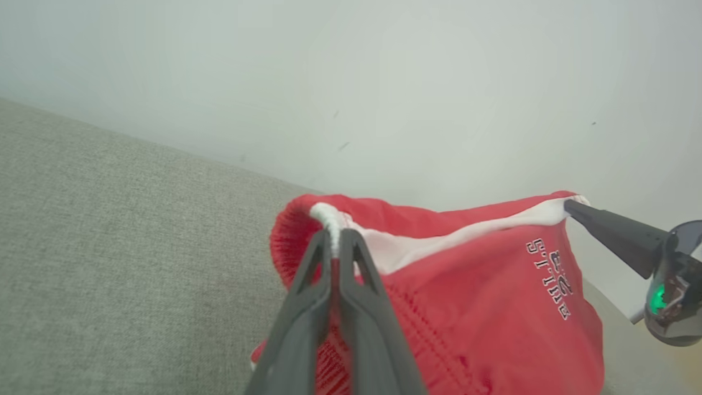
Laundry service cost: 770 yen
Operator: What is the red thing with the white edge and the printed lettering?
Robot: A piece of clothing, perhaps a shirt
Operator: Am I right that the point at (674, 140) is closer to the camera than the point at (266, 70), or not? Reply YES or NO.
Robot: NO
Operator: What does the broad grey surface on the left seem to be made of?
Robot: It seems to be made of a woven grey fabric.
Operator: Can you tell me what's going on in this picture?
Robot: Dark grippers are holding up a red and white piece of clothing in front of a grey fabric surface and a pale wall.
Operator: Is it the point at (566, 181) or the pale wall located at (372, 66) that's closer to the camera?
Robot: The pale wall located at (372, 66)
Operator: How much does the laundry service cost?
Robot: The laundry service costs 770 yen.
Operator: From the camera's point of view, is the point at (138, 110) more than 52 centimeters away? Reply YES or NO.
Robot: NO
